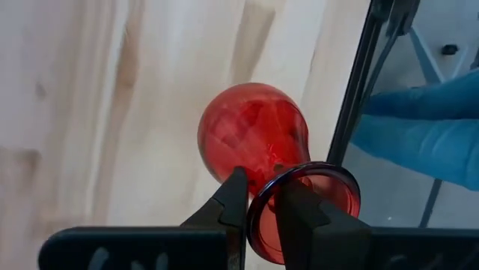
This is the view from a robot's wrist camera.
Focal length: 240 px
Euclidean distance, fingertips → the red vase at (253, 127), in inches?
Around 1.1 in to the red vase at (253, 127).
